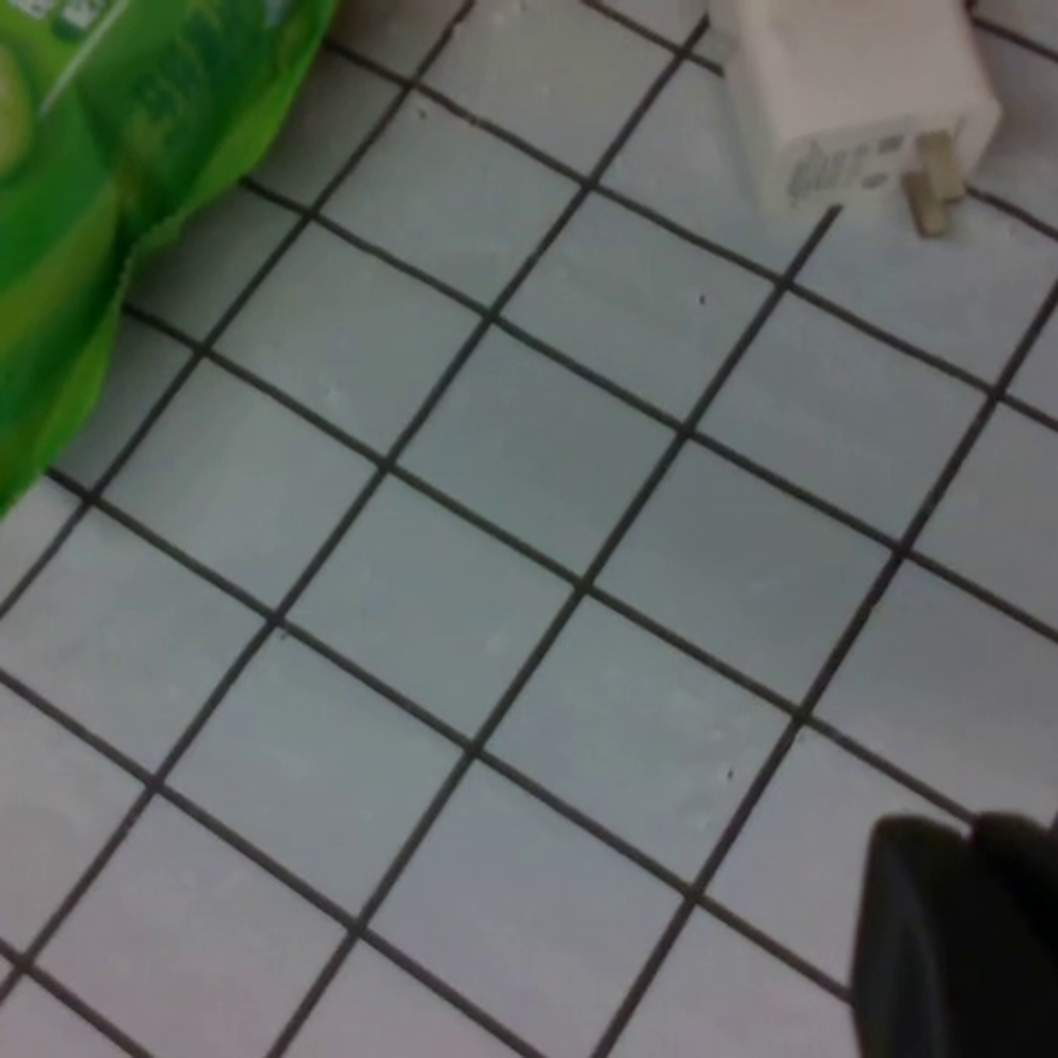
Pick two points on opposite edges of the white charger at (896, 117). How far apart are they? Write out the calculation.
Actual size ≈ 5.1 cm
Opposite edges: (739, 117), (999, 117)
Size in pixels = 999 − 739 = 260 px
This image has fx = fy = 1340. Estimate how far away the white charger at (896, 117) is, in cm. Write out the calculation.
Distance from the camera = focal length × actual size ÷ size in pixels = 1340 × 5.1 ÷ 260 = 26.3 cm
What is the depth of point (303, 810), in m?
0.26
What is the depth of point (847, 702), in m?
0.26
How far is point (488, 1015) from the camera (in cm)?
24.3
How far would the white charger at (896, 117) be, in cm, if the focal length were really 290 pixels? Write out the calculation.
Distance from the camera = focal length × actual size ÷ size in pixels = 290 × 5.1 ÷ 260 = 5.7 cm
